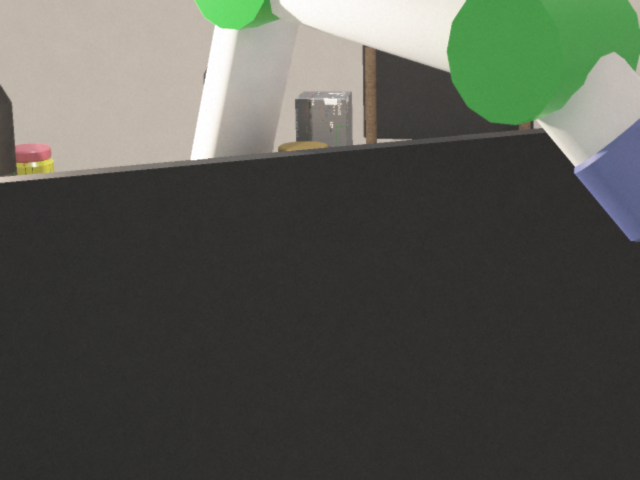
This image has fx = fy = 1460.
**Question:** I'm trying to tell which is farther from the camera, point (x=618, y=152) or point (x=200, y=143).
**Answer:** point (x=200, y=143)

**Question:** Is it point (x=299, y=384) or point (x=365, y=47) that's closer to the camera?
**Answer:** point (x=299, y=384)

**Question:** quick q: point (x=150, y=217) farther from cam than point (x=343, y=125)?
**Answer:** Nope.

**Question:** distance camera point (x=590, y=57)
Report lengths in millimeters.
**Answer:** 880

